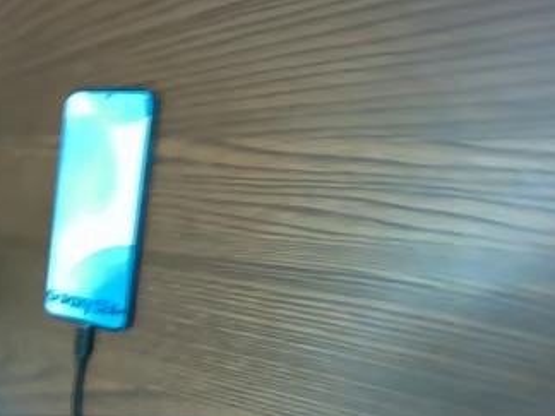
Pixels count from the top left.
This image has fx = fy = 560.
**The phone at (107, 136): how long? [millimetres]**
156 millimetres

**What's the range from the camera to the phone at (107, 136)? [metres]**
0.37 metres

